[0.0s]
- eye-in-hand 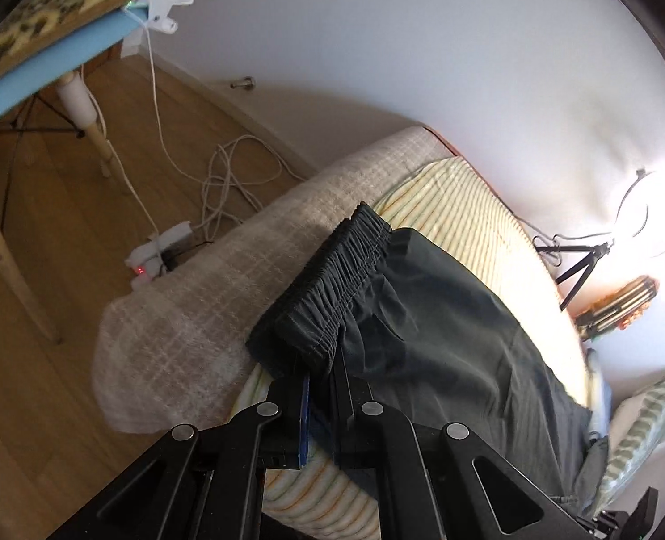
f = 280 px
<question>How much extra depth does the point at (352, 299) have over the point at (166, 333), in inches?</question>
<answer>1.4 inches.</answer>
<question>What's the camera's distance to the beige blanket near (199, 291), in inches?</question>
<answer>5.2 inches.</answer>
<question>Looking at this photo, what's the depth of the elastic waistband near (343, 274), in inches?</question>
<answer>5.9 inches.</answer>
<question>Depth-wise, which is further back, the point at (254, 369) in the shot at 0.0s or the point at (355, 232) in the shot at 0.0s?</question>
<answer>The point at (355, 232) in the shot at 0.0s.</answer>
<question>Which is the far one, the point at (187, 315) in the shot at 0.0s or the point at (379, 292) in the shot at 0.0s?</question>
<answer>The point at (379, 292) in the shot at 0.0s.</answer>
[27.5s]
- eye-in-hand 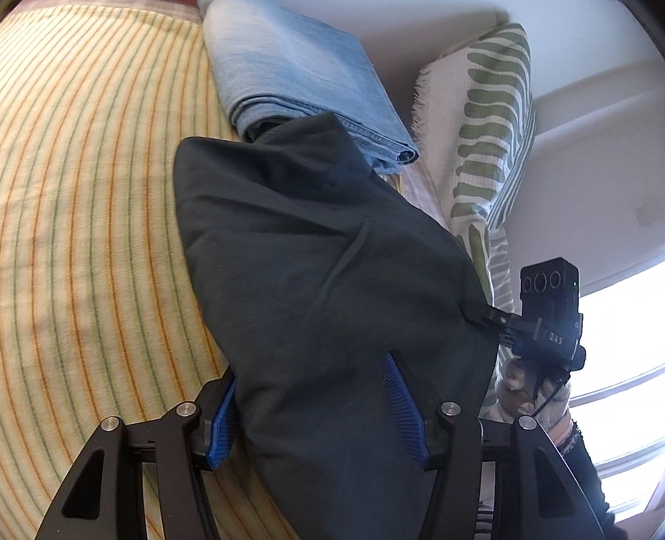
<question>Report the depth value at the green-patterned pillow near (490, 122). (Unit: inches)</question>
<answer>17.0 inches.</answer>
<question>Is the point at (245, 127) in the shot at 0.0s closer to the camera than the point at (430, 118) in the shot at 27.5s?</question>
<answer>Nope.</answer>
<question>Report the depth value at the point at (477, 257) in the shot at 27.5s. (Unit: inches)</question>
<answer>19.1 inches.</answer>
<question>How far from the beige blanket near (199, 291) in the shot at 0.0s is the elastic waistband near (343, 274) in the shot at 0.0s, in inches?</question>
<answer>3.0 inches.</answer>
